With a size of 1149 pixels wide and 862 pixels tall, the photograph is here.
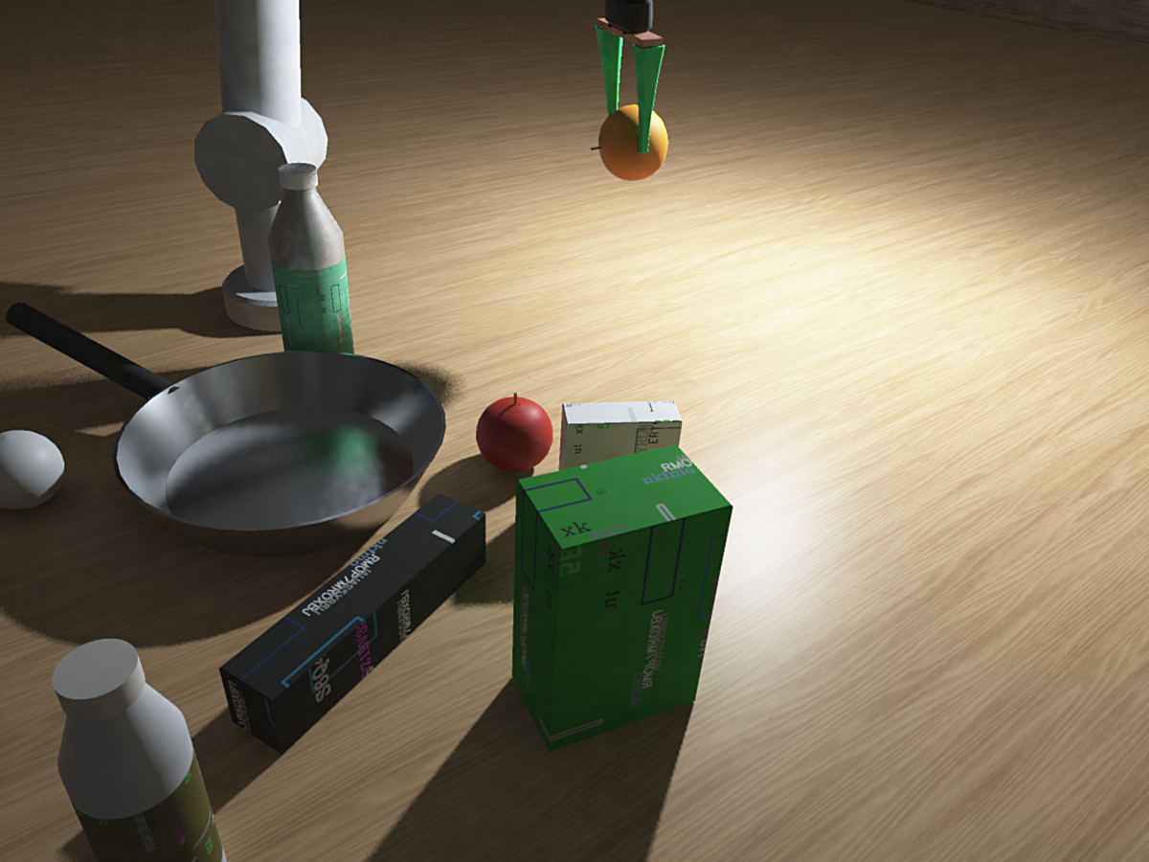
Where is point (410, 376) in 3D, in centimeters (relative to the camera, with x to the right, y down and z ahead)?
(-13.8, -4.5, 74.4)

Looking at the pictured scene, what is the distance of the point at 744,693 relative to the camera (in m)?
0.541

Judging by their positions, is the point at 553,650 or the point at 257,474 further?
the point at 257,474

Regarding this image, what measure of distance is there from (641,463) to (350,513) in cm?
22.3

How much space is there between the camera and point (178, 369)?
818mm

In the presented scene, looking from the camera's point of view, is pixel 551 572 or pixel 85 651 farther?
pixel 551 572

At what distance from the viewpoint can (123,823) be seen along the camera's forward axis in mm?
359

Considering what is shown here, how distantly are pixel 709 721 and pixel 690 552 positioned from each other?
0.426ft

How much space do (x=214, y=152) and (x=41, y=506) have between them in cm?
34.4

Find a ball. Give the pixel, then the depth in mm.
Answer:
[28, 469], 617 mm

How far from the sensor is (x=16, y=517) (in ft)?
2.092

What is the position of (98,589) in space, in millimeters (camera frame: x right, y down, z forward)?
(-314, 104, 584)

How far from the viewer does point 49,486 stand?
2.074 ft

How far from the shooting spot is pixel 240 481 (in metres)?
0.680

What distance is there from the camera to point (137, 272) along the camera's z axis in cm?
98.3

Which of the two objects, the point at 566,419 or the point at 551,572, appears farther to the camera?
the point at 566,419

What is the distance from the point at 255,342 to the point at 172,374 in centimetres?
8.6

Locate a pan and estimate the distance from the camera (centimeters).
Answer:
(265, 442), 72.3 centimeters

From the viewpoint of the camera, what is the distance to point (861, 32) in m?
2.555
